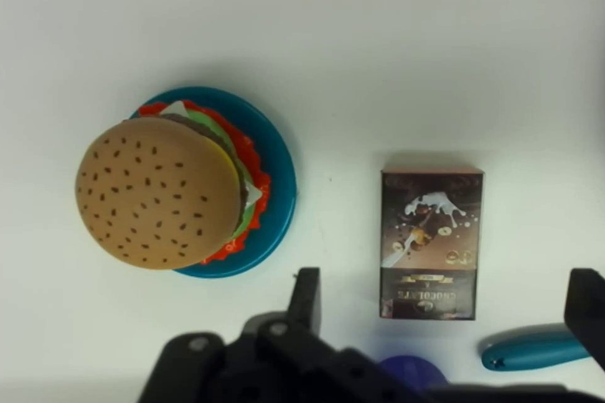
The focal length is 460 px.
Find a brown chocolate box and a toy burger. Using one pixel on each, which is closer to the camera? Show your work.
Brown chocolate box: pixel (430, 198), depth ≈ 21.9 cm
Toy burger: pixel (173, 184), depth ≈ 17.7 cm
Depths: 17.7 < 21.9
Answer: toy burger
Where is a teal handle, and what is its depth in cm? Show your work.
Pixel: (538, 350)
Edge pixels: (532, 334), (536, 368)
Size in pixels = √((536 - 532)² + (368 - 334)²) = 34 px
Physical size ≈ 1.8 cm
Distance = focal length · physical size / size in pixels = 460 · 1.8 / 34 = 24.4 cm
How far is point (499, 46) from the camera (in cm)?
22.0
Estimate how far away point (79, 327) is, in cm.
26.7
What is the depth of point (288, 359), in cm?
10.3
